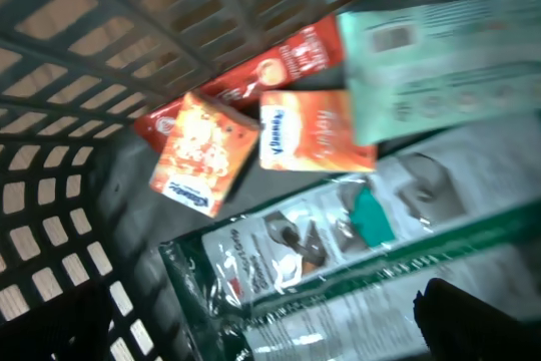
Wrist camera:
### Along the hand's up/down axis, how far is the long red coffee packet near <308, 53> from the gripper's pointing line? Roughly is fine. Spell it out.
up fifty-three millimetres

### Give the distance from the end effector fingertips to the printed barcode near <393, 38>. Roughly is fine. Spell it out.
one hundred eighty-one millimetres

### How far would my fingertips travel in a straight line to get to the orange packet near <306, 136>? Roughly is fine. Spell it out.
one hundred thirty-five millimetres

